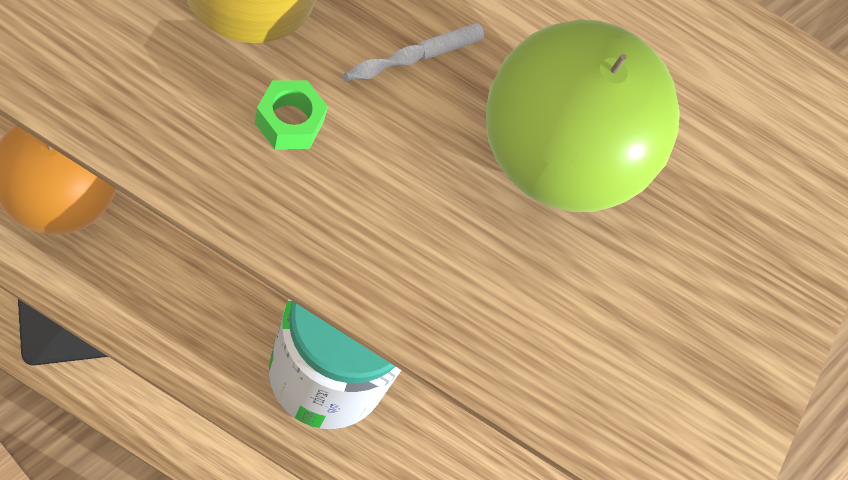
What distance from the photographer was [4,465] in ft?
5.229

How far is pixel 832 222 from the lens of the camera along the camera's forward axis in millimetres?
511

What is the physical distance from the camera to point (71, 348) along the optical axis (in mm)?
949

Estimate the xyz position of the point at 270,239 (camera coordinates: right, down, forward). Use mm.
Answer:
(-63, 0, 448)

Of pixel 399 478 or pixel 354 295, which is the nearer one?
pixel 354 295

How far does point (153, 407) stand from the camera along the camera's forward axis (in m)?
0.952

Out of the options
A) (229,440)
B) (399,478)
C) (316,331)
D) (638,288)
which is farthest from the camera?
(229,440)

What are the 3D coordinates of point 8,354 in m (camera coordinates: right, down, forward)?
(-0.357, 0.098, 0.944)

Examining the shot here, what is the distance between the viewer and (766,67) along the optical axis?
0.538 metres

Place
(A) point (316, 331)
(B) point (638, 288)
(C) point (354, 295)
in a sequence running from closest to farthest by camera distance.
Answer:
(C) point (354, 295) → (B) point (638, 288) → (A) point (316, 331)

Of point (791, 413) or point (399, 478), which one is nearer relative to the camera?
point (791, 413)

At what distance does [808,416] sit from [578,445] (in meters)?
0.730

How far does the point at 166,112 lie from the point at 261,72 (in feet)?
0.149

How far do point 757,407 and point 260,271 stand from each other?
217 mm

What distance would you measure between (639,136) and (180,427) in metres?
0.635

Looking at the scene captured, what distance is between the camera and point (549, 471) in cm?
72.0

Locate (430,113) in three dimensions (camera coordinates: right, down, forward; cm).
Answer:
(0.3, -5.6, 48.7)

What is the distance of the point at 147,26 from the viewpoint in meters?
0.474

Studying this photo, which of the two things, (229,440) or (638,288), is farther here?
(229,440)

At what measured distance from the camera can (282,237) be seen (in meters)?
0.449

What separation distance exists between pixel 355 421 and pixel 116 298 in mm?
173

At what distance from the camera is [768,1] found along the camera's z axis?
4.239ft

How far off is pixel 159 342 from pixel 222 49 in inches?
10.96
